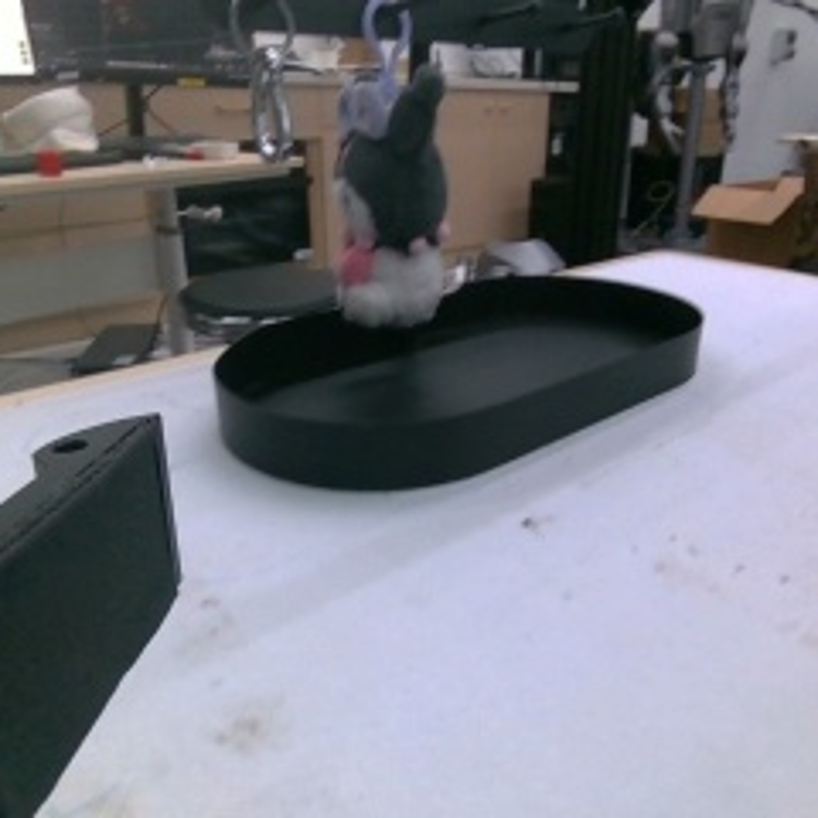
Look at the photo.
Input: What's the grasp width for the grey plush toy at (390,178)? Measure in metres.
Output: 0.052 metres
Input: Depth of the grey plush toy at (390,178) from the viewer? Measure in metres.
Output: 0.352 metres
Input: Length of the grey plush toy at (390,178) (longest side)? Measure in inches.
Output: 4.2 inches
